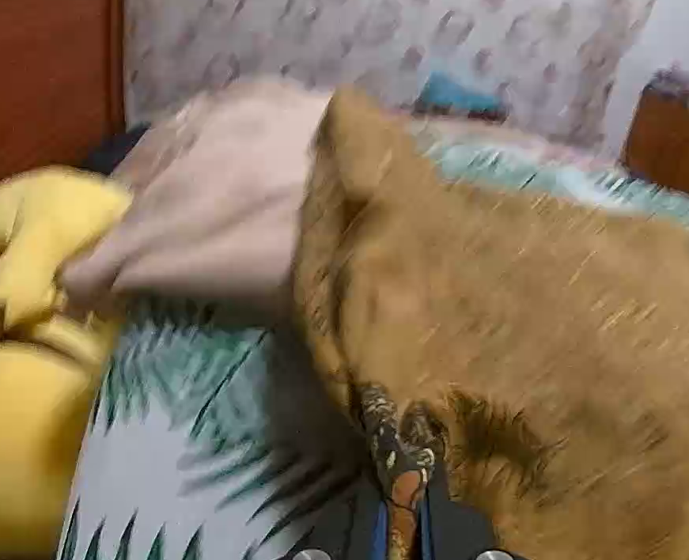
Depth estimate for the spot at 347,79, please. approx. 1.947 metres
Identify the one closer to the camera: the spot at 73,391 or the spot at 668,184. the spot at 73,391
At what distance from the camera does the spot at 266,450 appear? approx. 0.162 metres
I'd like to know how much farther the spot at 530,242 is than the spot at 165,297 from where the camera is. approx. 0.064 metres
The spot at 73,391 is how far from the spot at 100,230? approx. 0.156 metres
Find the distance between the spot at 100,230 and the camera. approx. 0.386 metres
